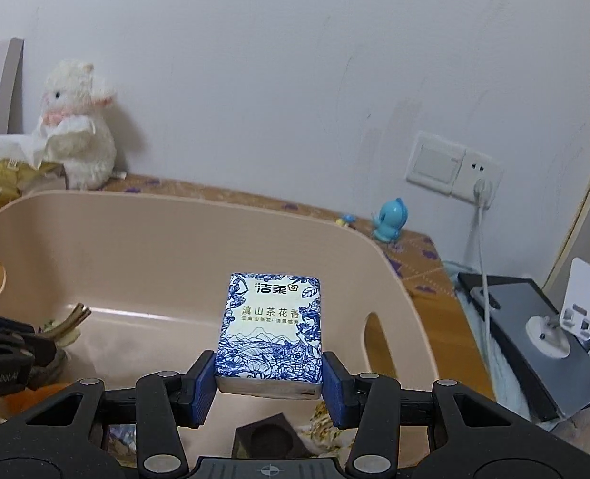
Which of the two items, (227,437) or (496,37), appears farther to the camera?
(496,37)

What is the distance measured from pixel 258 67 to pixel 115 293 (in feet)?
1.36

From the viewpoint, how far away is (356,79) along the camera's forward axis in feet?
1.71

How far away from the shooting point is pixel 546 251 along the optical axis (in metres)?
0.62

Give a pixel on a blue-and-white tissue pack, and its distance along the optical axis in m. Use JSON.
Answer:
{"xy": [270, 330], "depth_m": 0.141}

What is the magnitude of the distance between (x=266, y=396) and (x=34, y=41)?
782 mm

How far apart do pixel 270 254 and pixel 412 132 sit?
39.2cm

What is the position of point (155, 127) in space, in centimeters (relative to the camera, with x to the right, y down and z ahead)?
(-24.2, -20.5, 57.7)

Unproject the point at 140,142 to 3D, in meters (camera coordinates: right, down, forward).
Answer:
(-0.279, -0.184, 0.591)

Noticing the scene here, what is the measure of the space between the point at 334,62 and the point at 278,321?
1.604ft

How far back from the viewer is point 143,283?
29.1 cm

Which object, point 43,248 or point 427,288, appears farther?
point 427,288

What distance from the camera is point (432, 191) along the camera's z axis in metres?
0.59

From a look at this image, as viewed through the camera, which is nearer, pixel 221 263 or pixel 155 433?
pixel 155 433

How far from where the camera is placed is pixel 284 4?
0.47m

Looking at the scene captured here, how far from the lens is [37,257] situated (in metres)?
0.25

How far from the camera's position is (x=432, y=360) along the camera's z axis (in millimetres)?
160

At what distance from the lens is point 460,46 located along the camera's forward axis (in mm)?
473
